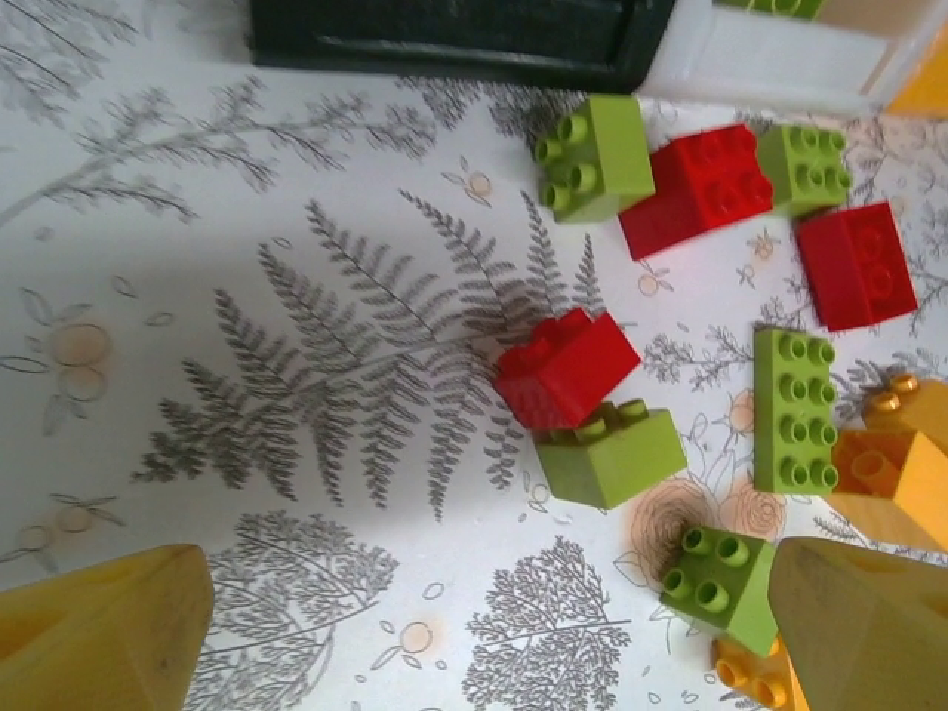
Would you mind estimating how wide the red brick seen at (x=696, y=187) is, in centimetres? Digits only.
3

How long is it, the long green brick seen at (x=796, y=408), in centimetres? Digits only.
6

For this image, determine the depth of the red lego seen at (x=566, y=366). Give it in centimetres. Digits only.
16

